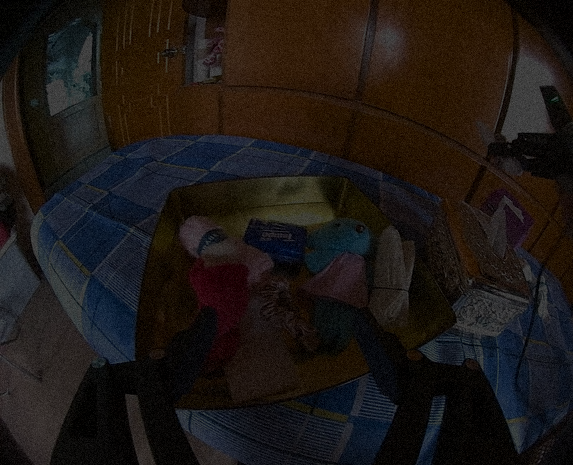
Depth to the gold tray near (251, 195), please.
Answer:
~32.5 cm.
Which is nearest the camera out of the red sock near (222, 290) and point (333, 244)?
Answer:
The red sock near (222, 290).
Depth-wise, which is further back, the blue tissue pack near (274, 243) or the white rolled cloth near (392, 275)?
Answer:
The blue tissue pack.
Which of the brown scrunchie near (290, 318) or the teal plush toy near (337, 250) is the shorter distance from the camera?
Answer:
The brown scrunchie.
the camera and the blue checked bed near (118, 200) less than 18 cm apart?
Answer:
Nope.
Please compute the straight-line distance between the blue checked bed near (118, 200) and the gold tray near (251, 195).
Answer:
~27.3 cm.
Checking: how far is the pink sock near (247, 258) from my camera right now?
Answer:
~20.2 cm.
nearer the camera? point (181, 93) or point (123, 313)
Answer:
Point (123, 313).
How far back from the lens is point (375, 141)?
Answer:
~47.5 cm.
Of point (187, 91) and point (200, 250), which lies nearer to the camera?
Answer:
Point (200, 250).
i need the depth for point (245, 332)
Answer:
~16.9 cm.
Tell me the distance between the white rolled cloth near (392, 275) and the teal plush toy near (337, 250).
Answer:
~6.4 cm.
